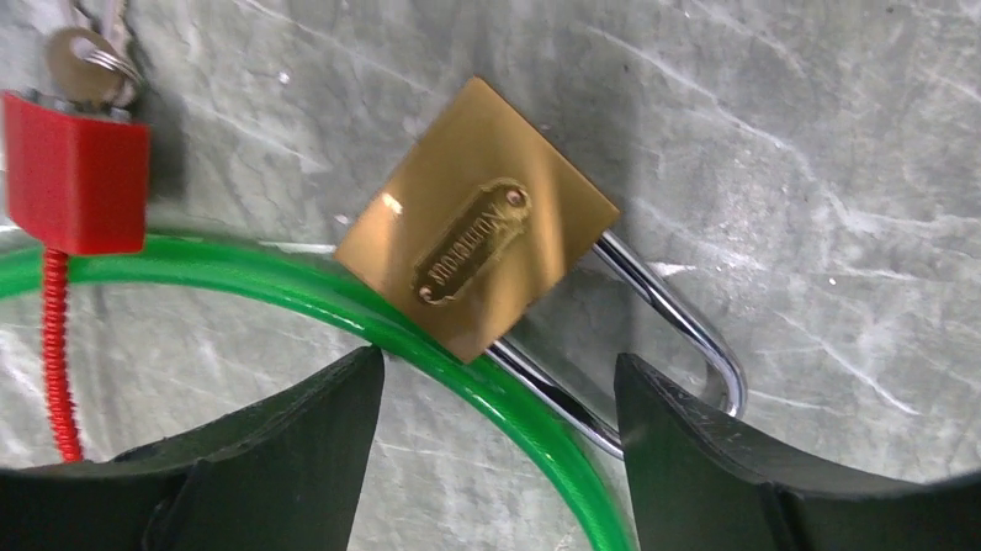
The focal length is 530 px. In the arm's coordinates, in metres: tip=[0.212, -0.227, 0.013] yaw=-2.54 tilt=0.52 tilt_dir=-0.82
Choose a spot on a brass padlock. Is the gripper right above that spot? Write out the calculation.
Brass padlock: pixel (478, 236)
Going straight down, the gripper lands at: (501, 355)
Error right in the picture ≈ -0.003 m
Error up in the picture ≈ 0.041 m
Picture right, in the arm's axes = (cos(yaw), sin(yaw)) = (cos(-2.54), sin(-2.54)) = (-0.824, -0.566)
Picture up, in the arm's axes = (-sin(yaw), cos(yaw)) = (0.566, -0.824)
Move = error right * picture right + error up * picture up = -0.003 * (-0.824, -0.566) + 0.041 * (0.566, -0.824) = (0.026, -0.032) m
Goal = tip + move = (0.212, -0.227) + (0.026, -0.032) = (0.238, -0.259) m
Length of the move = sqrt(0.026^2 + (-0.032)^2) = 0.041 m
Lined up (within 0.02 m)? 0.041 >= 0.02, so no
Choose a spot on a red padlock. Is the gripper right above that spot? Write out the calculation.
Red padlock: pixel (74, 173)
Going straight down, the gripper lands at: (501, 355)
Error right in the picture ≈ -0.092 m
Error up in the picture ≈ 0.053 m
Picture right, in the arm's axes = (cos(yaw), sin(yaw)) = (cos(-2.54), sin(-2.54)) = (-0.824, -0.566)
Picture up, in the arm's axes = (-sin(yaw), cos(yaw)) = (0.566, -0.824)
Move = error right * picture right + error up * picture up = -0.092 * (-0.824, -0.566) + 0.053 * (0.566, -0.824) = (0.106, 0.008) m
Goal = tip + move = (0.212, -0.227) + (0.106, 0.008) = (0.318, -0.219) m
Length of the move = sqrt(0.106^2 + 0.008^2) = 0.106 m
Lined up (within 0.02 m)? 0.106 >= 0.02, so no
